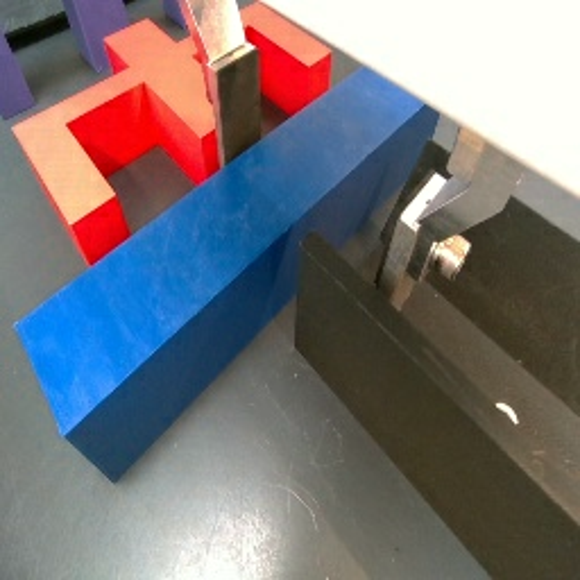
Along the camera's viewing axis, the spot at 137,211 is 0.19 metres out.
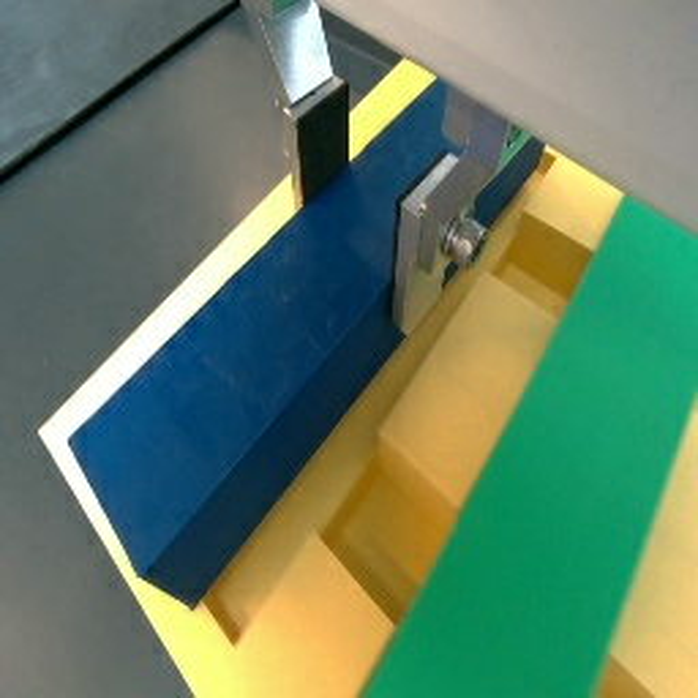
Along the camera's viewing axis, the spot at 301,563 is 0.13 metres out.
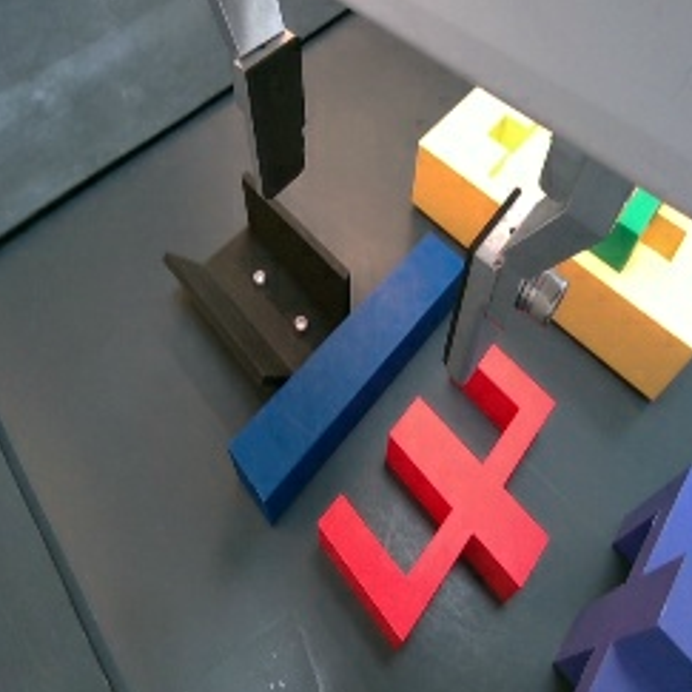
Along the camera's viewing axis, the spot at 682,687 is 0.18 metres out.
